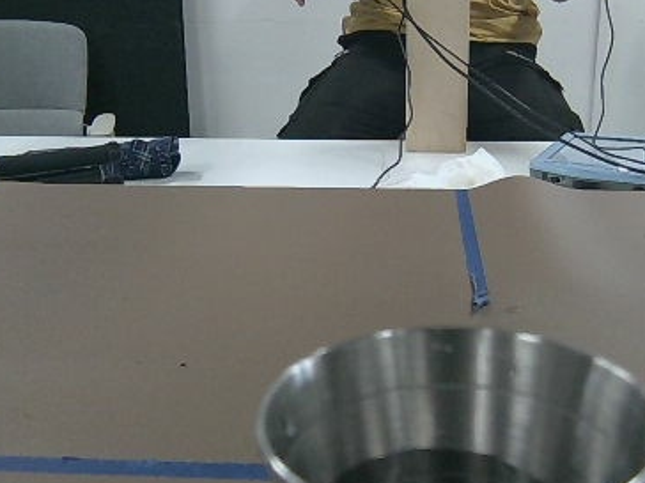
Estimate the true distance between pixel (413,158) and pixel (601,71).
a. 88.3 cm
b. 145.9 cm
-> b. 145.9 cm
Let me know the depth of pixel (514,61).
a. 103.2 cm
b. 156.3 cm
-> b. 156.3 cm
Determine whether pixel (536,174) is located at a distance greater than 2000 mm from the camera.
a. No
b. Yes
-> a. No
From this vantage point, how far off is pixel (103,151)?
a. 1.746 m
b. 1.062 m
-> b. 1.062 m
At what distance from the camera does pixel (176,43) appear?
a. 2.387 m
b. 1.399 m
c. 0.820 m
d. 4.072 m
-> a. 2.387 m
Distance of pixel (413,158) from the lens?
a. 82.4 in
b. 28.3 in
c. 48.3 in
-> c. 48.3 in
